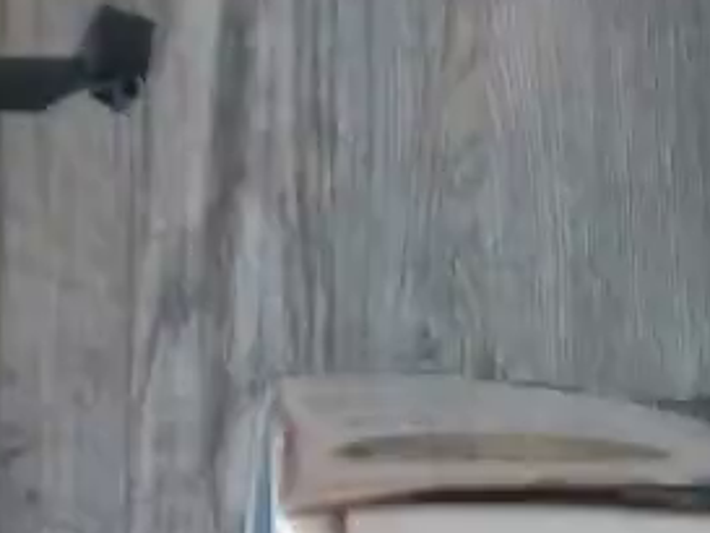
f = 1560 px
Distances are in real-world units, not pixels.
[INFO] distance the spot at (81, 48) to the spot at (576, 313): 7.6 in.
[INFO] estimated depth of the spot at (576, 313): 20.9 in.
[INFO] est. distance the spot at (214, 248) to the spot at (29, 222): 2.6 in.
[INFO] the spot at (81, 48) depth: 21.4 in.
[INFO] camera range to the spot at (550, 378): 20.9 in.
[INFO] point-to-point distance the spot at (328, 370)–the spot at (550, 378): 2.9 in.
